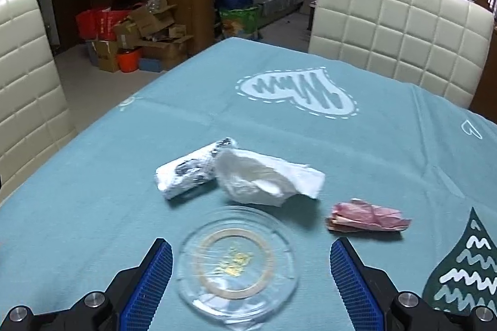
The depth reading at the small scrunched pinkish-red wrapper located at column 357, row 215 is 20.7 cm.
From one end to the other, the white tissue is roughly 7.8 cm.
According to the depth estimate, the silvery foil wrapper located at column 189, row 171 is 22.8 cm from the camera.
